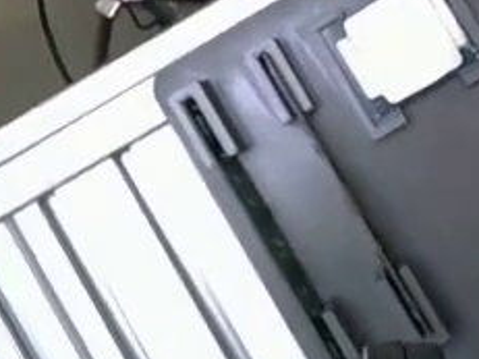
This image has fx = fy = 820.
Operator: To get the processor over to the ram, would it have to go right or left in the image?
Robot: left
Operator: If someone slid the ram over to the processor, would it travel up or down in the frame?
Robot: up
